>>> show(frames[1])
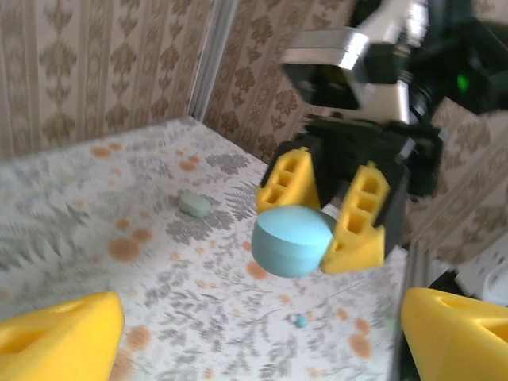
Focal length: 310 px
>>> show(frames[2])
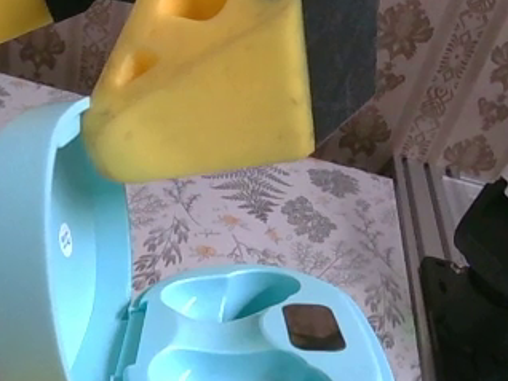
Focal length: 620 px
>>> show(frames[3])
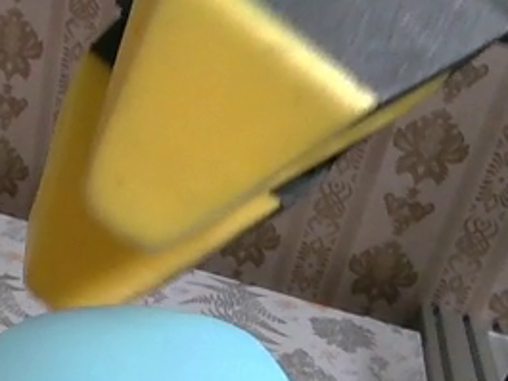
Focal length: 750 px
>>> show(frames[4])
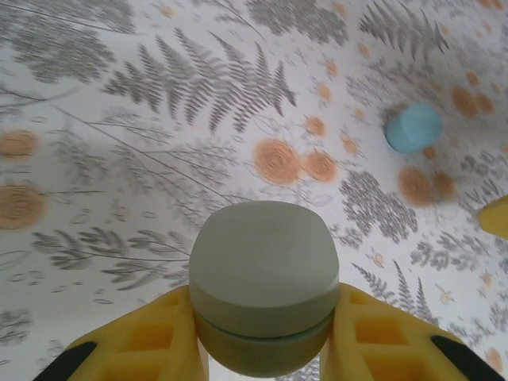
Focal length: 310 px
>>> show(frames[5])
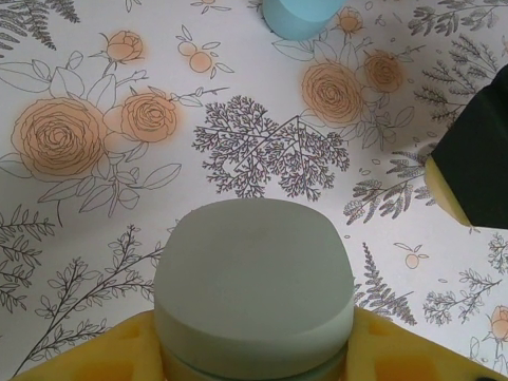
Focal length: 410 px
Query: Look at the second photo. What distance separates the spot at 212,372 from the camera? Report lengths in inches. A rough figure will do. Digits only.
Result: 4
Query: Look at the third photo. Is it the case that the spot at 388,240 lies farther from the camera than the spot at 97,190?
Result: Yes.
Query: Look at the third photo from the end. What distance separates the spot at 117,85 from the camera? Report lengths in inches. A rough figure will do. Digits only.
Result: 4
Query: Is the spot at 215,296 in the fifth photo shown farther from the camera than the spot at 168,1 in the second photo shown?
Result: No.
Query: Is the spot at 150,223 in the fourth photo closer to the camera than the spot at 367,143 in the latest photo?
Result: Yes.
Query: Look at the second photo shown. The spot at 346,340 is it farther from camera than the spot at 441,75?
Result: No.
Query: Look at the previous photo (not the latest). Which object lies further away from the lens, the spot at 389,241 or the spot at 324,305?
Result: spot at 389,241
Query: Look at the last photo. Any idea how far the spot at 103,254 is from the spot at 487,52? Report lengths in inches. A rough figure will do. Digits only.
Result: 11
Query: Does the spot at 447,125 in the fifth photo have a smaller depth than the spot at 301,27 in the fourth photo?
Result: Yes.
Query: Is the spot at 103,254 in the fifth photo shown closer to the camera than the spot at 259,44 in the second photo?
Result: No.
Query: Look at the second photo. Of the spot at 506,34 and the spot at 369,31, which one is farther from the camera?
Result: spot at 506,34
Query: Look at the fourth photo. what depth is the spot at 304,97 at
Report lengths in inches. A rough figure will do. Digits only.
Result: 11
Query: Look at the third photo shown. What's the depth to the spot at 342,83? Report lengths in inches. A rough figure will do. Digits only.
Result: 4
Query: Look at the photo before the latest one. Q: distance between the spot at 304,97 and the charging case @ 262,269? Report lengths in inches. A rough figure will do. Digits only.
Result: 10
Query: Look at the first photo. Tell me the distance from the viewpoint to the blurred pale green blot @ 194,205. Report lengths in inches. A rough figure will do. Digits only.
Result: 23
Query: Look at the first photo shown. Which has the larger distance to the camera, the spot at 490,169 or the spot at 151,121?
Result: spot at 151,121
